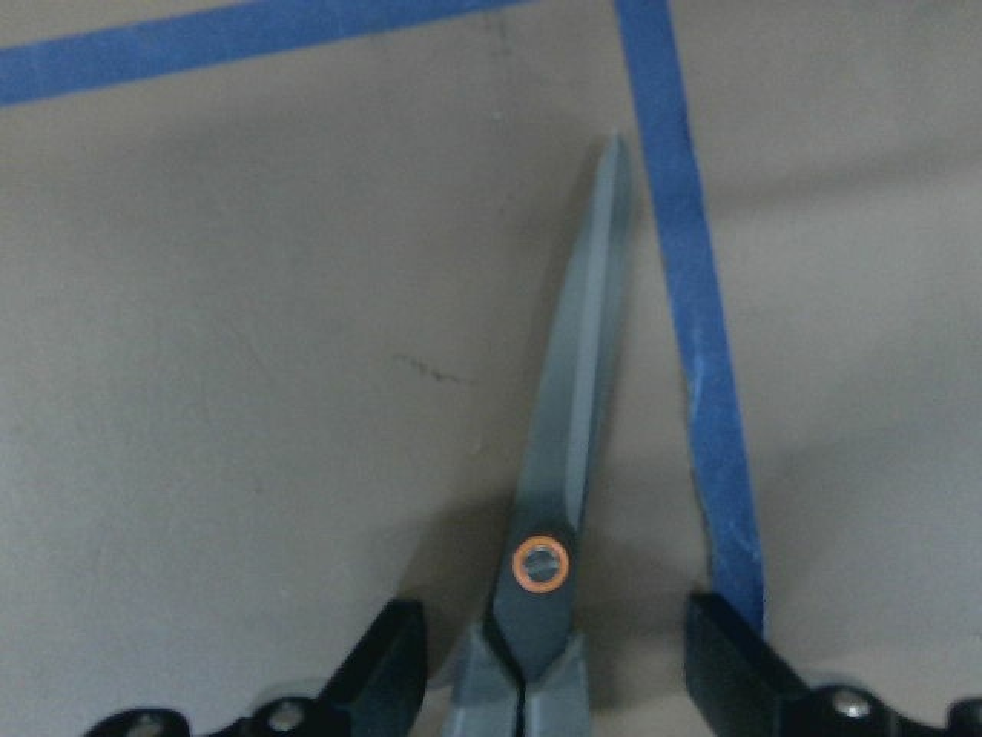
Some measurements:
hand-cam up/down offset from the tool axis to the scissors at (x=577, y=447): up by 2in
